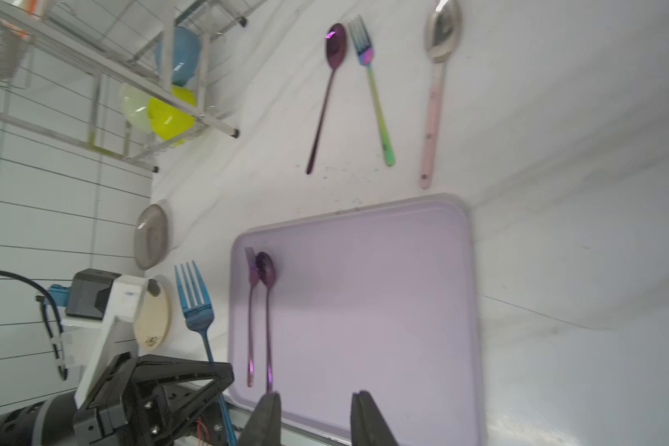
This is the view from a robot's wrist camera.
After swapping the positions of the rainbow fork at (376, 102) and the purple fork at (252, 270) in an editor, which side of the purple fork at (252, 270) is the rainbow fork at (376, 102) on, left or right? Left.
Seen from the camera, which direction should I sweep my arm to get from the dark spoon at (325, 106) over to the pink-handled spoon at (433, 106): left or right? Right.
Wedging a spacer between the pink-handled spoon at (433, 106) and the purple fork at (252, 270), should it be placed just right or left of the pink-handled spoon at (433, 106) in the image? Left.
Tearing strips off a print of this image starting at its top, which of the purple fork at (252, 270) or the dark spoon at (325, 106) is torn away first? The dark spoon.
